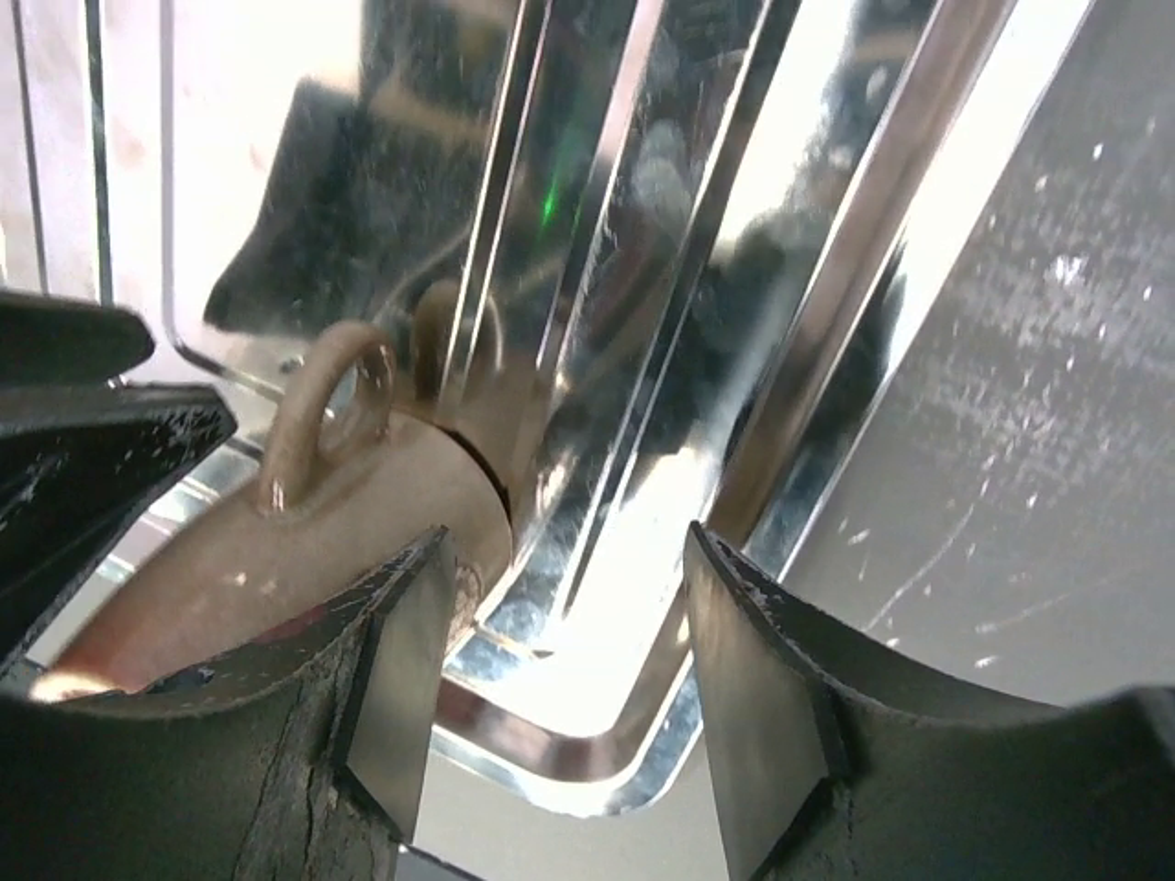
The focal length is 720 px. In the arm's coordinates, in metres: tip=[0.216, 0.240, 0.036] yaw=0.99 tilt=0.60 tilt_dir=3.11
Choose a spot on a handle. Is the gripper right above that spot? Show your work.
Handle: pixel (296, 448)
Spot straight below the gripper: (605, 497)
Offset right in the picture ≈ -0.049 m
Offset up in the picture ≈ 0.022 m
Picture right, in the arm's axes = (cos(yaw), sin(yaw)) = (cos(0.99), sin(0.99)) = (0.549, 0.836)
Picture up, in the arm's axes = (-sin(yaw), cos(yaw)) = (-0.836, 0.549)
Move = offset right × picture right + offset up × picture up = -0.049 × (0.549, 0.836) + 0.022 × (-0.836, 0.549) = (-0.045, -0.029) m
Target = tip + move = (0.216, 0.240) + (-0.045, -0.029) = (0.171, 0.211) m
Length of the move = √((-0.045)² + (-0.029)²) = 0.054 m
Lined up (within 0.02 m)? 0.054 ≥ 0.02, so no
